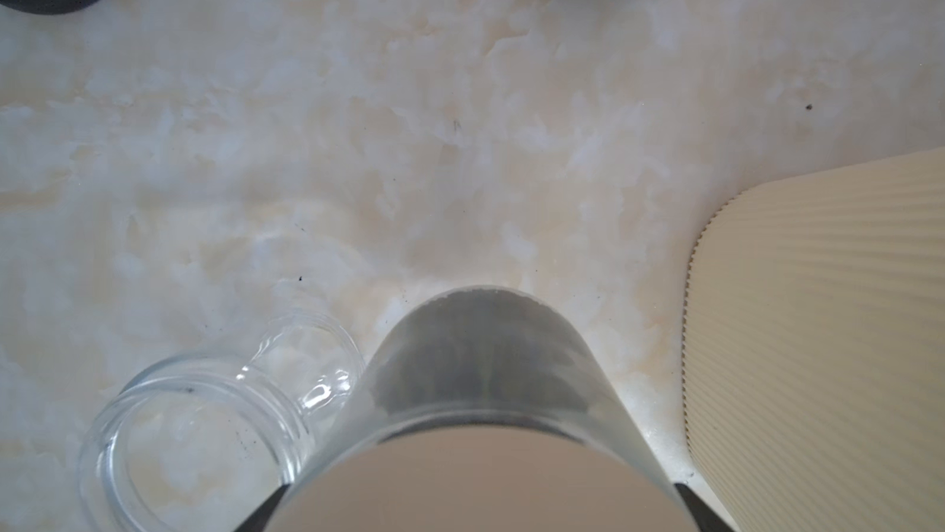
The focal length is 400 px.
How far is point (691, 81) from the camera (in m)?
0.23
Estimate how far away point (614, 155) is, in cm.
23.3
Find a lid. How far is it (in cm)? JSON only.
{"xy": [209, 431], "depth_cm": 25.0}
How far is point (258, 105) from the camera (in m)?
0.22
